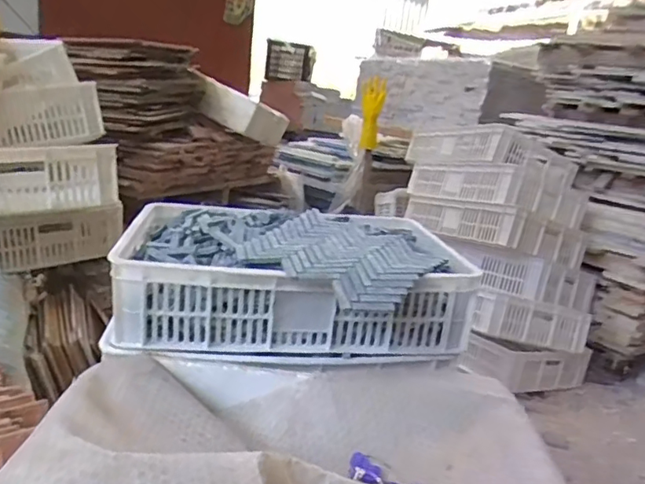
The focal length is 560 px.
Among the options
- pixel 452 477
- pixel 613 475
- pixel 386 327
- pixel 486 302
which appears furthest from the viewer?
pixel 486 302

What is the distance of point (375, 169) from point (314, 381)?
5.760ft

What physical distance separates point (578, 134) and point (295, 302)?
5.670 ft

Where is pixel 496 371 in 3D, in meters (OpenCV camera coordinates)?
(0.560, 0.415, 1.808)

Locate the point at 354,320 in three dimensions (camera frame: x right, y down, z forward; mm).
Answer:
(49, 120, 853)

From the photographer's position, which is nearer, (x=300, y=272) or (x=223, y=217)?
(x=300, y=272)

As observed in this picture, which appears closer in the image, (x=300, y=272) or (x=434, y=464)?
(x=434, y=464)

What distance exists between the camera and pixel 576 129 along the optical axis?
2138 mm

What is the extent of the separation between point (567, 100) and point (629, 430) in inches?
46.49

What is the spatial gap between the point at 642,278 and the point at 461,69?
124.4cm

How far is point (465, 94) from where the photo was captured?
2612 millimetres

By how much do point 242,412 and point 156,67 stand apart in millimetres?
1146

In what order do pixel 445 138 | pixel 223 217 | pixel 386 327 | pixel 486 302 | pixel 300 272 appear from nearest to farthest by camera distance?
1. pixel 300 272
2. pixel 386 327
3. pixel 223 217
4. pixel 486 302
5. pixel 445 138

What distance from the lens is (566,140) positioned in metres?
2.156

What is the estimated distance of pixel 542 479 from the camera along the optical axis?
0.594 metres

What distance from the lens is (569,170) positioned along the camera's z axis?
83.03 inches

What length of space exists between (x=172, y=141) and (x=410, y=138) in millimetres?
1290

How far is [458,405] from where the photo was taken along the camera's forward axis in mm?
725

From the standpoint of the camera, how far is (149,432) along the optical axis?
0.631 metres

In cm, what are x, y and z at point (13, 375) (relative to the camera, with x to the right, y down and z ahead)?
(-57.7, 25.0, 104.0)

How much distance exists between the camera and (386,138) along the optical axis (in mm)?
2521

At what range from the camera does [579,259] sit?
1.915m
